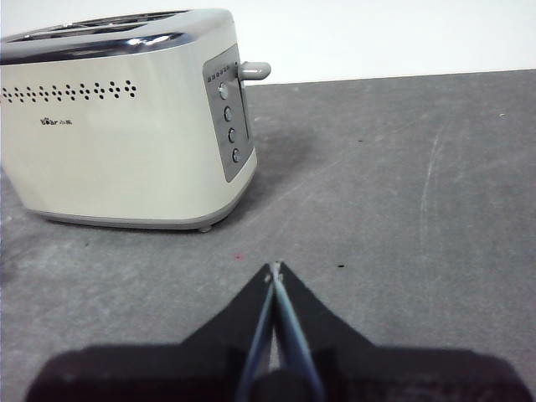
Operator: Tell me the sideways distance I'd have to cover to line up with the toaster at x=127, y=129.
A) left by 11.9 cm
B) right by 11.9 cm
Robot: A) left by 11.9 cm
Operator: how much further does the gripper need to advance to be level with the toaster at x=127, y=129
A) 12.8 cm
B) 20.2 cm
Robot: B) 20.2 cm
